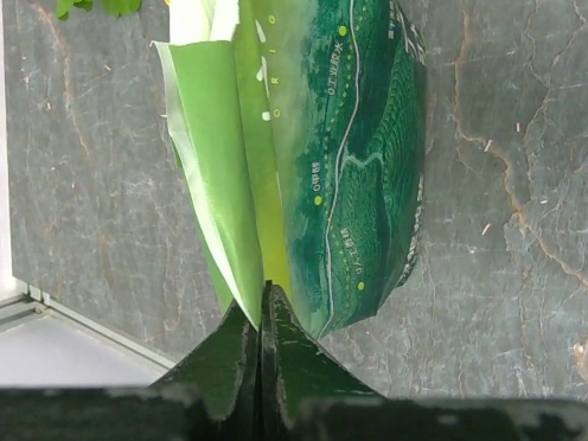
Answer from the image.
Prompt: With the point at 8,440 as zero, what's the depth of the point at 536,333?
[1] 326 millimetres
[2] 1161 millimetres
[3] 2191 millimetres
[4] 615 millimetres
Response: 1

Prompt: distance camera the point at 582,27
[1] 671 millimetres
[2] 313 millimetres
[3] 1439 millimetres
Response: 2

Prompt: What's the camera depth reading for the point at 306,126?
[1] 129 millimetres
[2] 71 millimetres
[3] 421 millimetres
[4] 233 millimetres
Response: 4

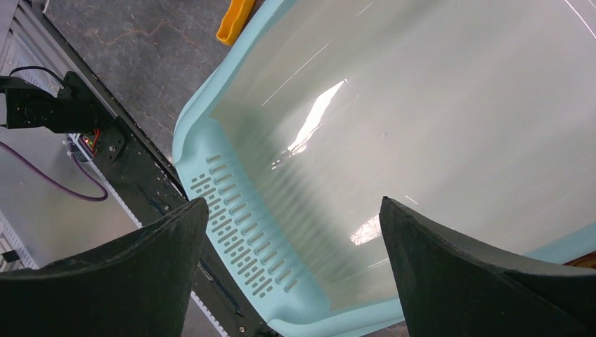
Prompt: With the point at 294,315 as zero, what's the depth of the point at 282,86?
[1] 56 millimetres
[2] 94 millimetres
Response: 2

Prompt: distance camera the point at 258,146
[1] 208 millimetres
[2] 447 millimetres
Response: 2

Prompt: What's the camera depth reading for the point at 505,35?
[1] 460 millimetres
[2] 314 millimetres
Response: 2

